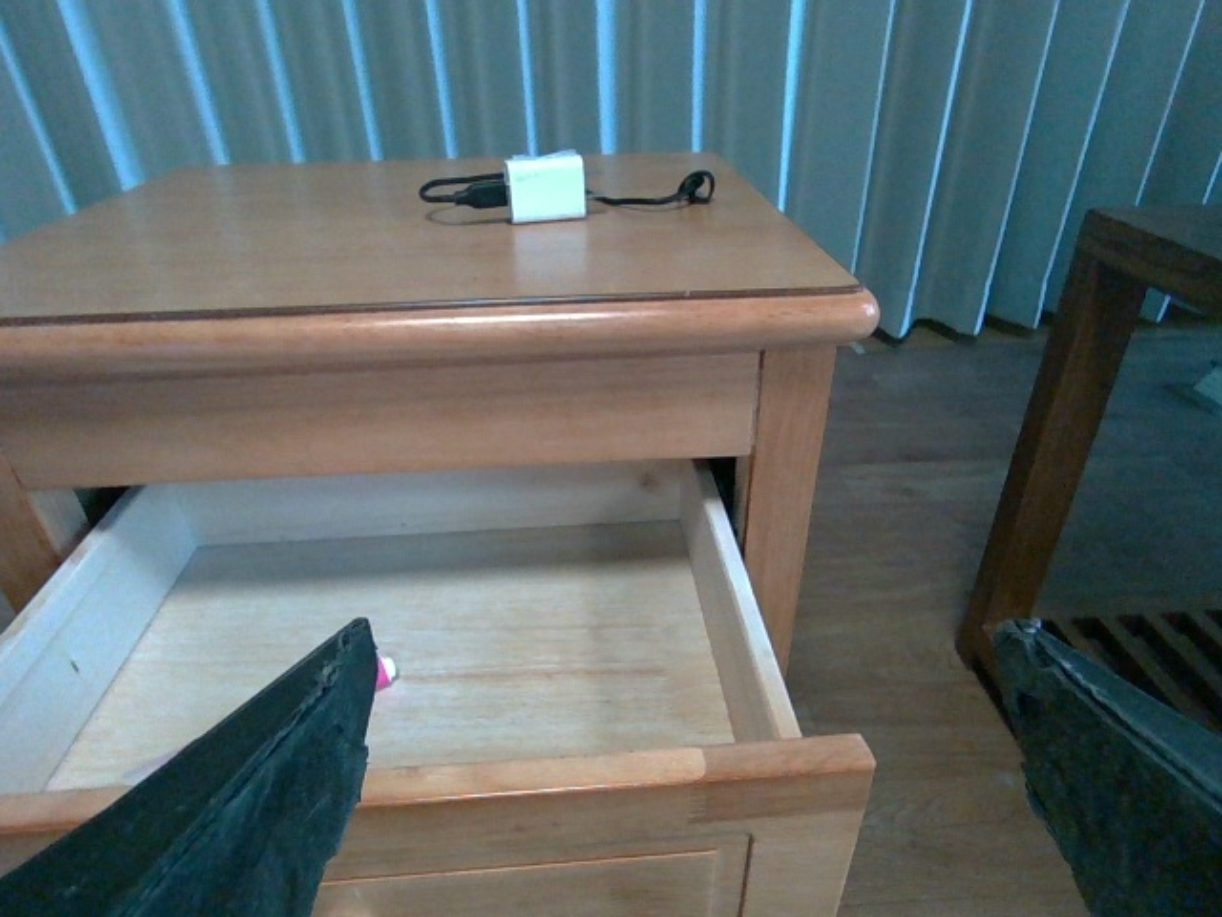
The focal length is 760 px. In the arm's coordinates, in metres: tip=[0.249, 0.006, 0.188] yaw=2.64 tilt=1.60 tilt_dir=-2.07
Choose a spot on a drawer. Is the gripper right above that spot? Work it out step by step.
Drawer: at (726, 631)
Where the gripper would land: below the image
Gap right in the image ≈ 0.044 m
Gap up in the image ≈ 0.225 m
Image right, in the arm's axes = (cos(yaw), sin(yaw)) = (cos(2.64), sin(2.64)) = (-0.877, 0.481)
Image up, in the arm's axes = (-sin(yaw), cos(yaw)) = (-0.481, -0.877)
Move = gap right * image right + gap up * image up = 0.044 * (-0.877, 0.481) + 0.225 * (-0.481, -0.877) = (-0.147, -0.176) m
New position = tip + move = (0.249, 0.006) + (-0.147, -0.176) = (0.102, -0.170) m
Length of the move = sqrt((-0.147)^2 + (-0.176)^2) = 0.229 m
Lined up (within 0.02 m)? 0.229 >= 0.02, so no
